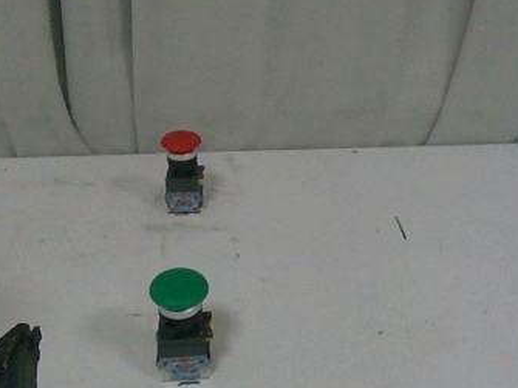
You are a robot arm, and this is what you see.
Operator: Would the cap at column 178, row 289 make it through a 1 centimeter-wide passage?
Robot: nope
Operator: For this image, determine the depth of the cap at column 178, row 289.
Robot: 40 centimeters
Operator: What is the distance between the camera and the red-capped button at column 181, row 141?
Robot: 58 centimeters
